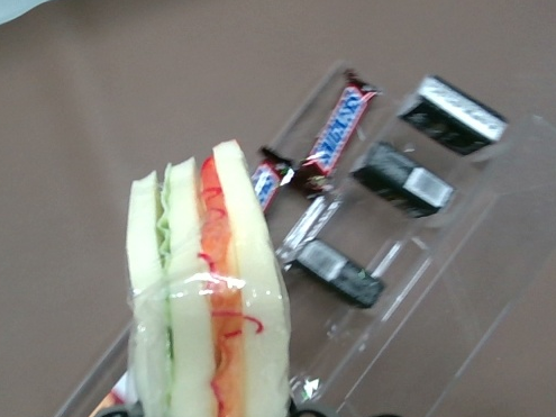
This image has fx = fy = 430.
1. At which pixel can you see a sandwich, and how far away, in inches? Write 'NOT_FOUND' for anything that's not in the picture.
209,323, 4.3 in
